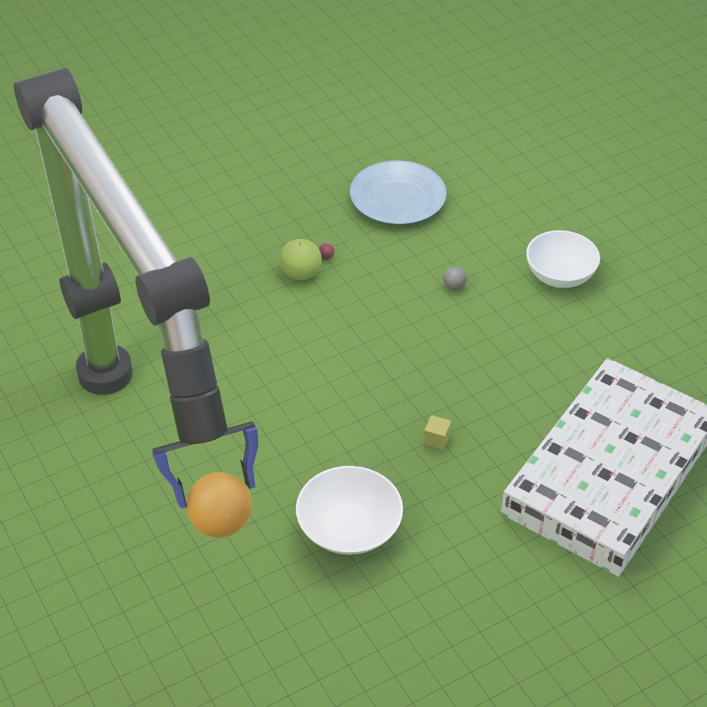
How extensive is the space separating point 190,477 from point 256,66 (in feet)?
3.394

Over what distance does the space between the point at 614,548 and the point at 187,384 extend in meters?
0.651

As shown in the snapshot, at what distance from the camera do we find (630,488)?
6.683ft

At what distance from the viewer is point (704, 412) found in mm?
2135

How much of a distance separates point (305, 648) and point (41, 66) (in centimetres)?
143.7

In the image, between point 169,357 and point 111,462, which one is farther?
point 111,462

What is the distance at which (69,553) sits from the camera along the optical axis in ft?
6.631

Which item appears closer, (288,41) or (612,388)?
(612,388)

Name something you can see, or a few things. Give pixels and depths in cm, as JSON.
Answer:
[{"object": "ball", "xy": [326, 251], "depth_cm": 241.8}]

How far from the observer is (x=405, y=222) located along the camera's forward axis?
8.101 feet

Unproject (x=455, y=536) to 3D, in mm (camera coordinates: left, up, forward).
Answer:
(-148, -264, 2045)

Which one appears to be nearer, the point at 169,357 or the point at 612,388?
the point at 169,357

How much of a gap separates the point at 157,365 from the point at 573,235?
29.25 inches

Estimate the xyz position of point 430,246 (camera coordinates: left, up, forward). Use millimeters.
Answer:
(-135, 187, 2463)

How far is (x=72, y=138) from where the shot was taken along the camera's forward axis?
1830 mm

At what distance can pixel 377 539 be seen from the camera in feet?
6.649

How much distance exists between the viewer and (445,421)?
84.61 inches

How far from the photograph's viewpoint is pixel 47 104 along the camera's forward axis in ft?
6.099
